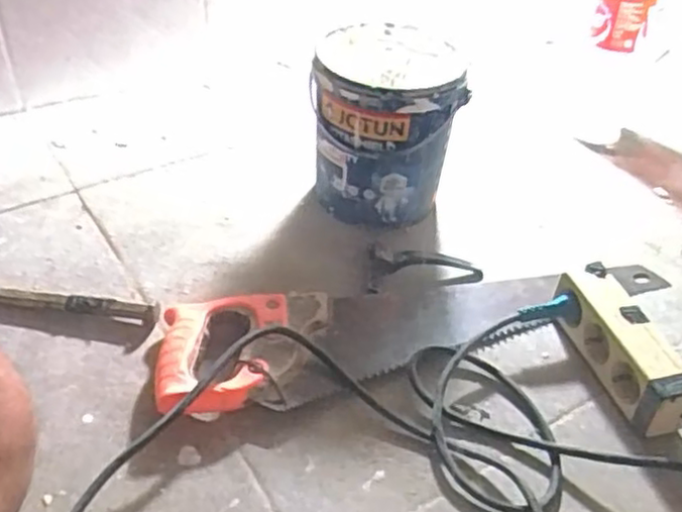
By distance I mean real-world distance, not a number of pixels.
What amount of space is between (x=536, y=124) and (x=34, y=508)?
1.050 metres

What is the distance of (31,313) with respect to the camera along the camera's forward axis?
2.122ft

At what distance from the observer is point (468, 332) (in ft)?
2.138

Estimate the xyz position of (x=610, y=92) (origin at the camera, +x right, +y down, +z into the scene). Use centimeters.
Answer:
(47.7, -28.9, 125.1)

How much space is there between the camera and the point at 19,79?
0.888 meters

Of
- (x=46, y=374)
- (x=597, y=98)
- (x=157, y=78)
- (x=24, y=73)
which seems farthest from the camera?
(x=597, y=98)

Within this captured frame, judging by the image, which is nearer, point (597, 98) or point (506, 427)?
point (506, 427)

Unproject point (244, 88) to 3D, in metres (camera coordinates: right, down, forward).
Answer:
(-0.143, -0.249, 1.058)

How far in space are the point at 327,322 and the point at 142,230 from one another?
23.5 centimetres

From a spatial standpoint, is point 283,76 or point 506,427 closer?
point 506,427

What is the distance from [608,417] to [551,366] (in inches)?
2.62

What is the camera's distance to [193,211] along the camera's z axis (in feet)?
2.625

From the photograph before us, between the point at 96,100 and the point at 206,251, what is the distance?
0.344 m

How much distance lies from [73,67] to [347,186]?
1.386 feet

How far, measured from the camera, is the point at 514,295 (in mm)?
713

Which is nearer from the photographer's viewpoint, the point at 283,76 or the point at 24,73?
the point at 24,73

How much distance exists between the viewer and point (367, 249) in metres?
0.742

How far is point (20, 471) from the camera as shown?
431 mm

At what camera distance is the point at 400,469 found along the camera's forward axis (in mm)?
560

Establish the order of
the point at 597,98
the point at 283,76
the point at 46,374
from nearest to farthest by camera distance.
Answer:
1. the point at 46,374
2. the point at 283,76
3. the point at 597,98

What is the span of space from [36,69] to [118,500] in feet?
1.939

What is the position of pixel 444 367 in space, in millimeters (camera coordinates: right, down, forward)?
(89, 95, 617)

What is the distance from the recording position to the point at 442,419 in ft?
1.927
